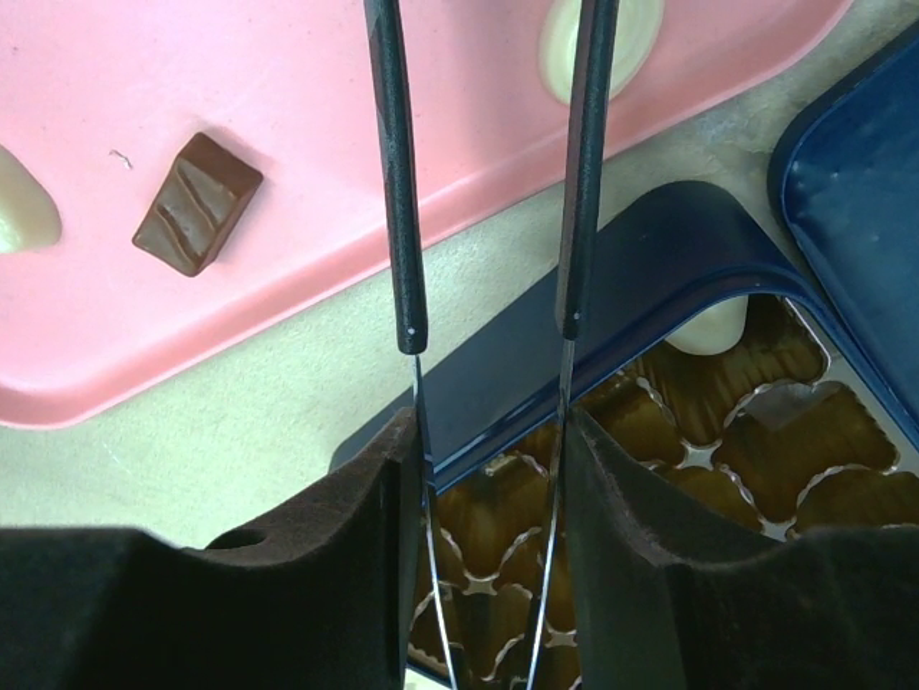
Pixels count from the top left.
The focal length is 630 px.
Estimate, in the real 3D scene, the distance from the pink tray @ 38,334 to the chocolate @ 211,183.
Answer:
9.8 centimetres
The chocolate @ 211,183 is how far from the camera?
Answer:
16.4 centimetres
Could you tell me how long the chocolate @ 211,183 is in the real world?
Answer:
3.5 centimetres
